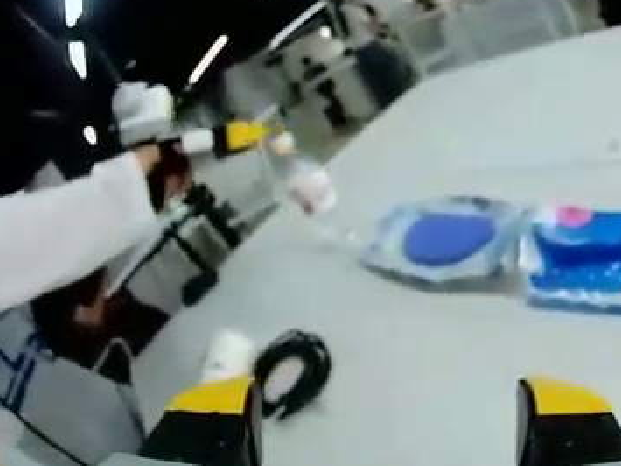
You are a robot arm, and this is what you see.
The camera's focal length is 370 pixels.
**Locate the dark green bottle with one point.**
No dark green bottle visible

